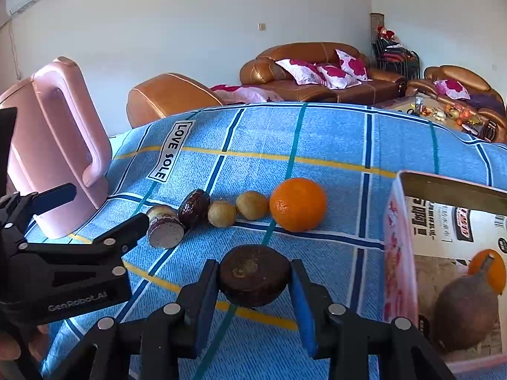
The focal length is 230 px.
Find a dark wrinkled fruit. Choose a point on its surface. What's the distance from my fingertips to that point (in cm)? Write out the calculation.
Where the fingertips would meet: pixel (253, 269), depth ≈ 12.9 cm
Dark wrinkled fruit: pixel (194, 207), depth ≈ 19.2 cm
Forward = object depth − fingertip depth = 19.2 − 12.9 = 6.3 cm
Right of the fingertips ≈ -5.1 cm
Down from the fingertips ≈ -3.6 cm
Total distance = √(forward² + right² + down²) = √(6.3² + (-5.1)² + (-3.6)²) = 8.9 cm
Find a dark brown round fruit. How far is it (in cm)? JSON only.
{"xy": [255, 277], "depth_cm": 10.4}
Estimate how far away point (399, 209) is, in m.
0.133
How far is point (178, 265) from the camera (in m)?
0.179
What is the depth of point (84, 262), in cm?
10.5
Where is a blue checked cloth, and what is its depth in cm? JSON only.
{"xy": [323, 145], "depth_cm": 22.3}
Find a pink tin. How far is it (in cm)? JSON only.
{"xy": [399, 248], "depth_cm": 12.0}
